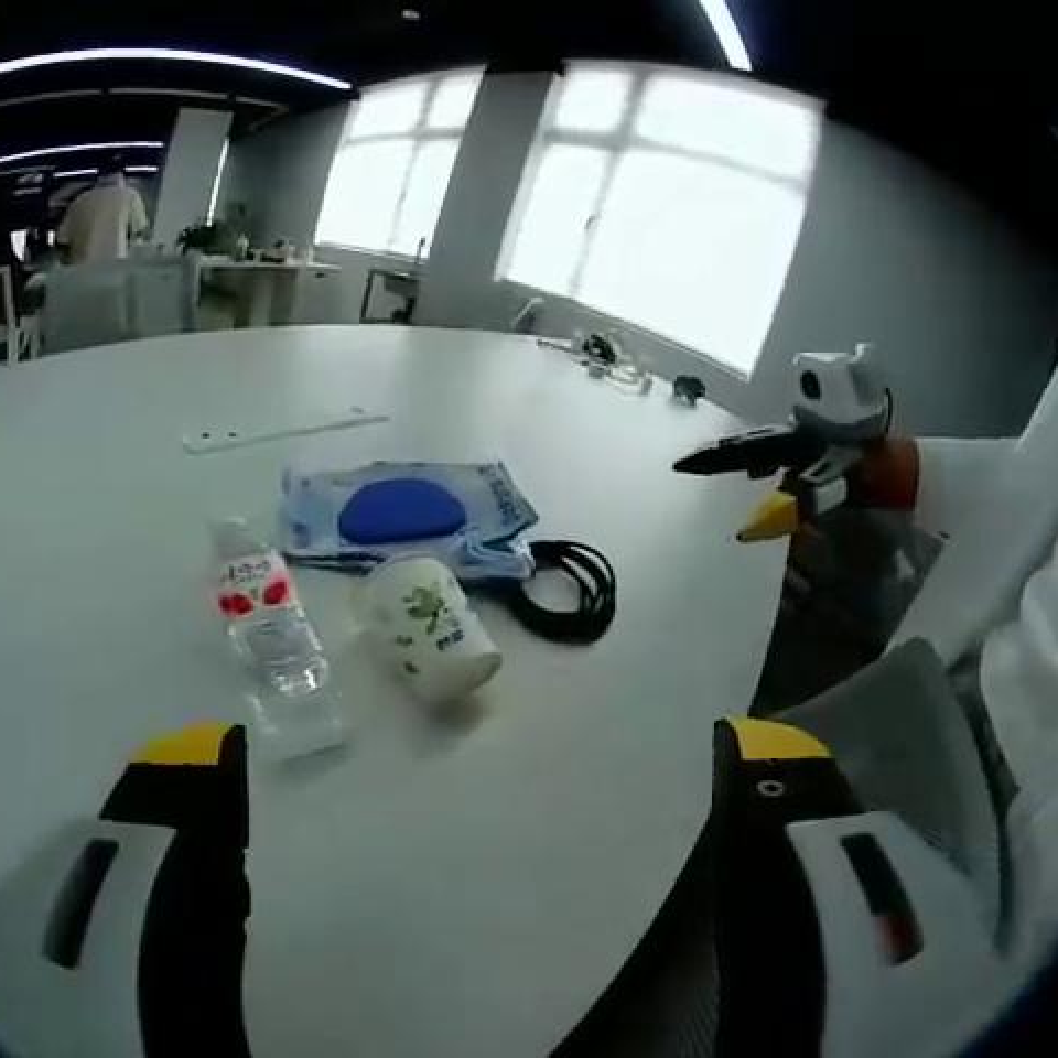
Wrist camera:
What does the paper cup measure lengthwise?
Roughly 9.4 cm

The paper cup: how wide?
Roughly 6.3 cm

